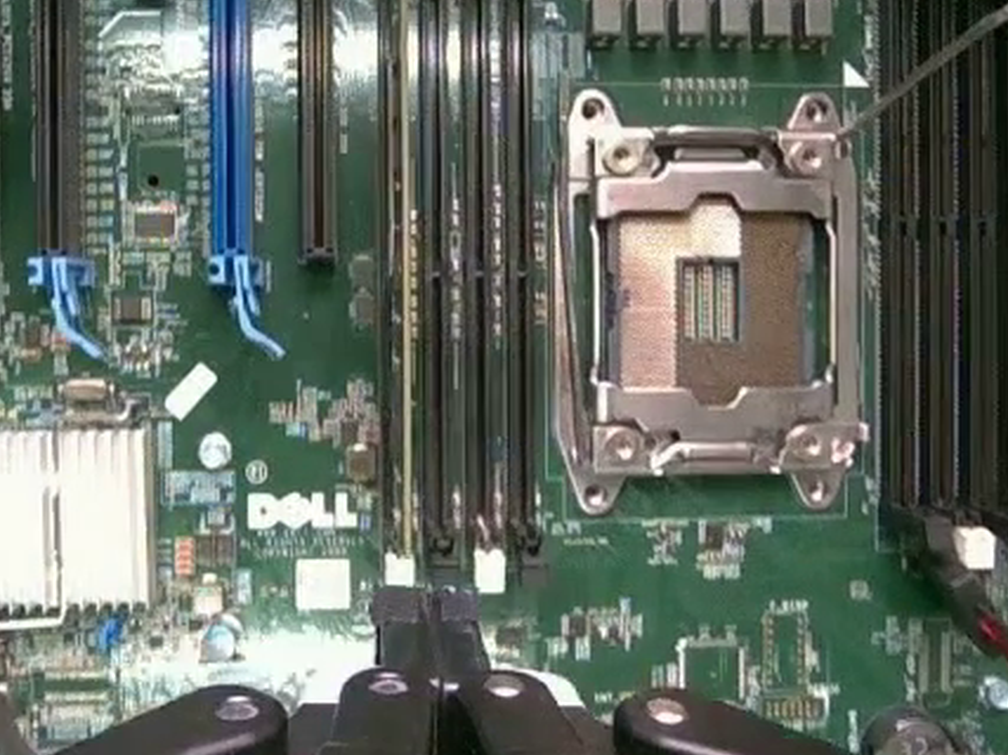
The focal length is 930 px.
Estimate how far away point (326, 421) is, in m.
0.228
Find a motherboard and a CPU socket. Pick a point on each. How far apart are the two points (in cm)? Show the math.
Motherboard: at (423, 218), depth ≈ 22.6 cm
CPU socket: at (707, 253), depth ≈ 22.8 cm
Difference across the image ≈ 7.0 cm
Depth difference = 22.8 − 22.6 = 0.2 cm
Distance = √(difference across the image² + depth difference²) = √(7.0² + 0.2²) = 7.0 cm
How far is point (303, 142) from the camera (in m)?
0.224
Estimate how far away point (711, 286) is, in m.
0.229
